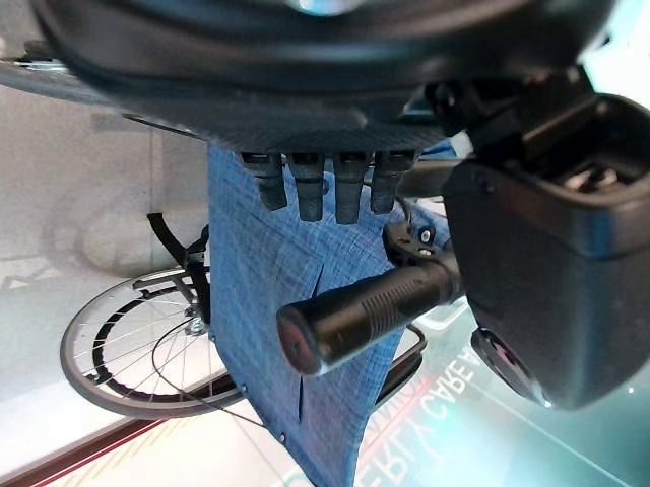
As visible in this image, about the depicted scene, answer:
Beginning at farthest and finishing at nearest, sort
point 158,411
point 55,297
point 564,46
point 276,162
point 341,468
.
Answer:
1. point 55,297
2. point 158,411
3. point 341,468
4. point 276,162
5. point 564,46

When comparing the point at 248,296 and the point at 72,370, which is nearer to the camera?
the point at 248,296

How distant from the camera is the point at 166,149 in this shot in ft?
2.399

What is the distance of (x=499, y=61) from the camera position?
4.8cm

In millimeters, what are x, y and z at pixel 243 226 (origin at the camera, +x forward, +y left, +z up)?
(403, 126, 34)

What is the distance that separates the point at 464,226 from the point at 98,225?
0.885 m

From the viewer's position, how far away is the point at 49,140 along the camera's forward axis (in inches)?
23.44

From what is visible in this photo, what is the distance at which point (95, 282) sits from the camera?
776 mm

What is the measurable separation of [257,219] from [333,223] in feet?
0.418

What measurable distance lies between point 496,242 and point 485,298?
17 mm

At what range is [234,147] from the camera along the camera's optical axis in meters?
0.080

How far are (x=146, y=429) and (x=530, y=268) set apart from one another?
144.2 centimetres

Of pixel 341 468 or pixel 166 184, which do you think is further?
pixel 166 184

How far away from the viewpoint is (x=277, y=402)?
0.434 meters

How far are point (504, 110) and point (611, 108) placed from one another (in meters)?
0.015

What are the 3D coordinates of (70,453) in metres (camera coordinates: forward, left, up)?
(0.963, 0.856, -0.640)

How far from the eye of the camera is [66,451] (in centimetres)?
95.9

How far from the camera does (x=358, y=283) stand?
0.150m

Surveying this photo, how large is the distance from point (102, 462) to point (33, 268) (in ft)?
2.428

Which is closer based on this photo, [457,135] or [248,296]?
[457,135]

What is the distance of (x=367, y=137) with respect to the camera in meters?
0.074

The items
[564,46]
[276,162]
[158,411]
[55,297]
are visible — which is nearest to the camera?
[564,46]

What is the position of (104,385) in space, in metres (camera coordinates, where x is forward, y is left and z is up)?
(0.605, 0.464, -0.261)
